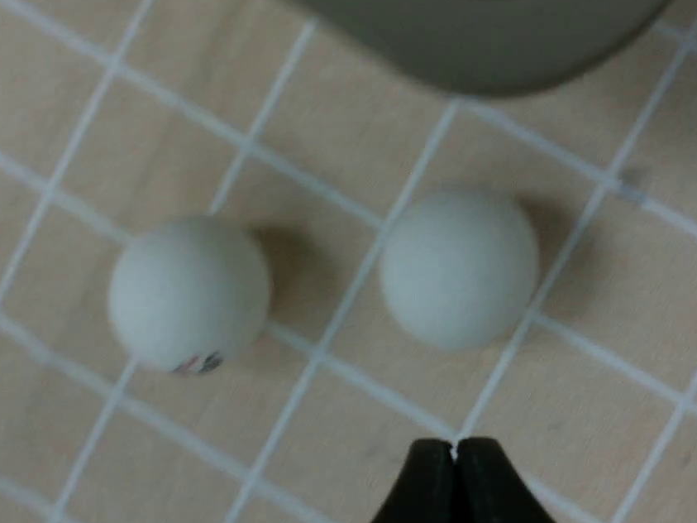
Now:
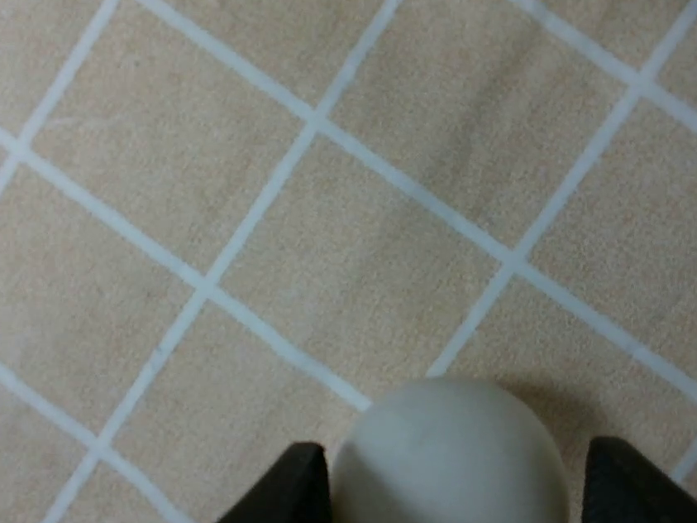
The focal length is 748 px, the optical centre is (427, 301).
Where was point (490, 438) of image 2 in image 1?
[198, 263]
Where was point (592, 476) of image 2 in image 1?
on the gripper
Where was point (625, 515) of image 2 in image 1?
on the gripper
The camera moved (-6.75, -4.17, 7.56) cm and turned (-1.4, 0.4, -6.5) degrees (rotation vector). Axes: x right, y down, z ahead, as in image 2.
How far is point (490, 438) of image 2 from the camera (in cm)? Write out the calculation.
In image 1: (198, 263)
Lens distortion: small
With the camera's turn undone = (198, 263) rotated by (1.4, -0.4, 6.5) degrees = (199, 218)
Shift in x = 199 - 490 = -291 px
Pixels from centre = 199 - 427 = -228 px
Depth = (focal length * move right - pixels from centre * move ahead) / shift = (748 * (-6.75) - (-228) * 7.56) / (-291) = (-5049 - (-1723.68)) / (-291) = -3325.32 / (-291) = 11.4 cm
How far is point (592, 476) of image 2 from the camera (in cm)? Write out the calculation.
In image 1: it moves with the camera, so can't triangulate
Depth by eye: about 10.9 cm
